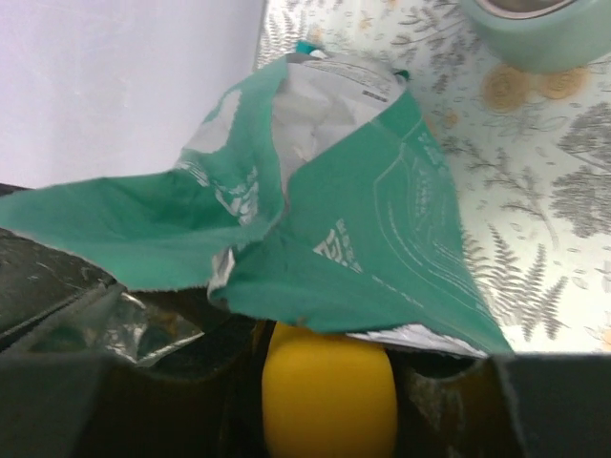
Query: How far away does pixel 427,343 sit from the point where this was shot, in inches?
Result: ~3.2 in.
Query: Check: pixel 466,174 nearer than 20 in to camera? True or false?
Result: True.
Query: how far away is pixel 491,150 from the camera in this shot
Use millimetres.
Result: ~329 mm.
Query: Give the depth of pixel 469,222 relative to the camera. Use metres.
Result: ~0.348 m.
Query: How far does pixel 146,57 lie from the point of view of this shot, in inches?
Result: ~23.4 in.
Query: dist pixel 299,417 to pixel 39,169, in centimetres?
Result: ~63.5 cm.
